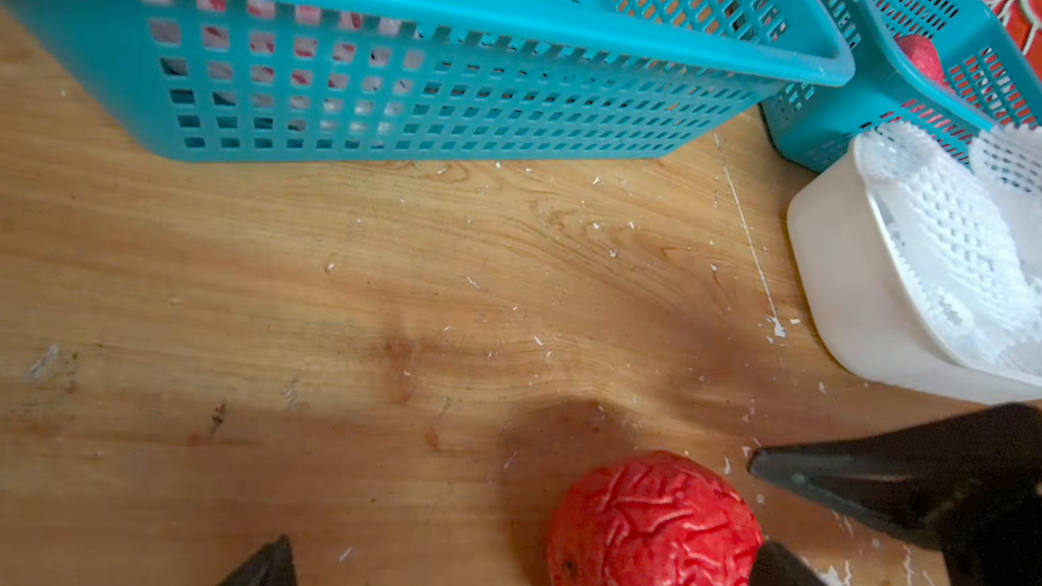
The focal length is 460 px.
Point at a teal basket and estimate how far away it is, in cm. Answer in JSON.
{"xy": [542, 35], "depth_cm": 13.0}
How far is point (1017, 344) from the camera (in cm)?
29.7
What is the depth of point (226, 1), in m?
0.113
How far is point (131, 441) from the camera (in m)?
0.137
